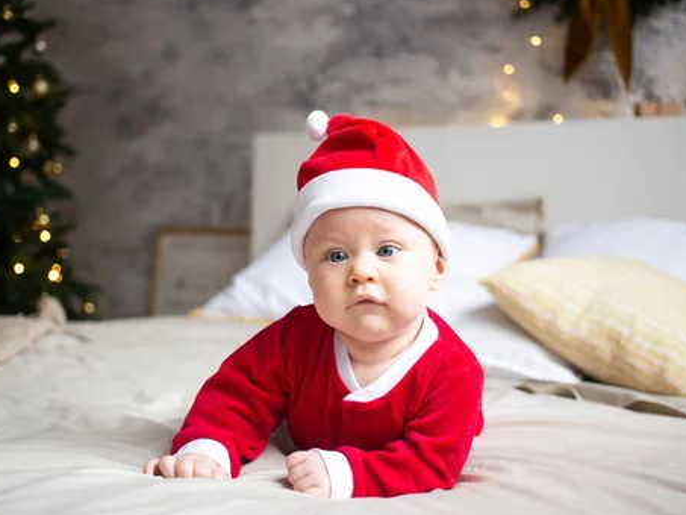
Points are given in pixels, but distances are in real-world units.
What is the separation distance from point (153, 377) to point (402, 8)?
6.52 feet

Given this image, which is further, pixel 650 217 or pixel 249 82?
pixel 249 82

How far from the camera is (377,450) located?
36.5 inches

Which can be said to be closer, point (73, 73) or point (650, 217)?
point (650, 217)

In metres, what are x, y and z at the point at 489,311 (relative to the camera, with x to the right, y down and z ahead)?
(0.31, 0.11, 1.72)

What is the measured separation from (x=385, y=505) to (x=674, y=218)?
189 cm

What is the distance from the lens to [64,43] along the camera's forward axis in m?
3.49

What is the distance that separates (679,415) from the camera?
1.26 meters

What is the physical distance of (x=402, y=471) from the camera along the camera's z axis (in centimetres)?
87

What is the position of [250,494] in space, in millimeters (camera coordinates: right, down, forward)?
(-90, 231, 787)

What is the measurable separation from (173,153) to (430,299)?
1.89 m

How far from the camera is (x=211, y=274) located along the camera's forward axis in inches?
129

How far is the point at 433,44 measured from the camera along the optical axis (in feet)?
9.69

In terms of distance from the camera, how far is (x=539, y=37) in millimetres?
2795

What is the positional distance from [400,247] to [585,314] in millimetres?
719

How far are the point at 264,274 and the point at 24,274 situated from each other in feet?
2.95

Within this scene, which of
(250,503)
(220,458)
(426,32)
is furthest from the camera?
(426,32)

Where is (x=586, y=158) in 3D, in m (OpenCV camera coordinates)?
(0.75, -0.30, 2.49)

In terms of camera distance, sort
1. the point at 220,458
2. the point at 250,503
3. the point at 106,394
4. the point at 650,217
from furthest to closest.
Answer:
the point at 650,217
the point at 106,394
the point at 220,458
the point at 250,503

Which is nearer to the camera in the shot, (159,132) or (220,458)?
(220,458)

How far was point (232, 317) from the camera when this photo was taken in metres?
2.21

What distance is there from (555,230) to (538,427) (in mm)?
1250

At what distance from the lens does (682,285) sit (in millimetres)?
1605
